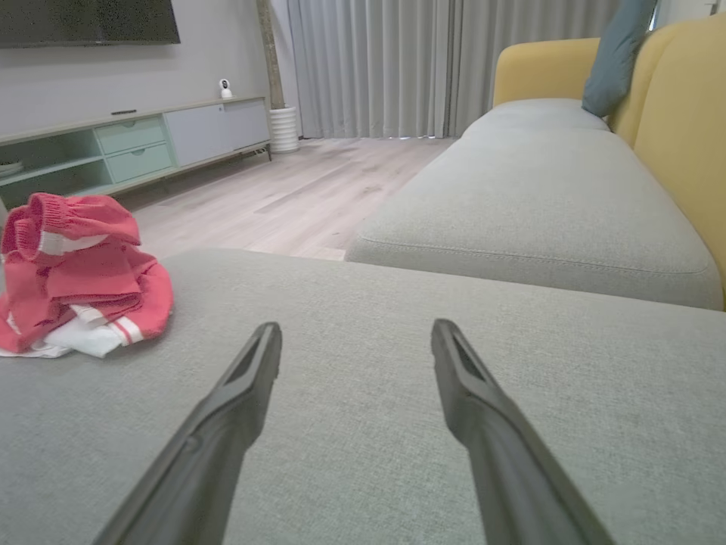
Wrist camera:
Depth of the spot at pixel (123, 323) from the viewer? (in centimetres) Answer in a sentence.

Measured from the camera, the spot at pixel (123, 323) is 34.3 cm away.

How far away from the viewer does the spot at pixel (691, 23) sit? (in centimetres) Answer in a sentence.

From the viewpoint of this photo, the spot at pixel (691, 23) is 116.2 cm away.

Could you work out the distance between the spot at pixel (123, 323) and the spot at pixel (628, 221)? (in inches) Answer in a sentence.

distance from the spot at pixel (123, 323) to the spot at pixel (628, 221) is roughly 27.3 in

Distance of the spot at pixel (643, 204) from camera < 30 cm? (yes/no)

no

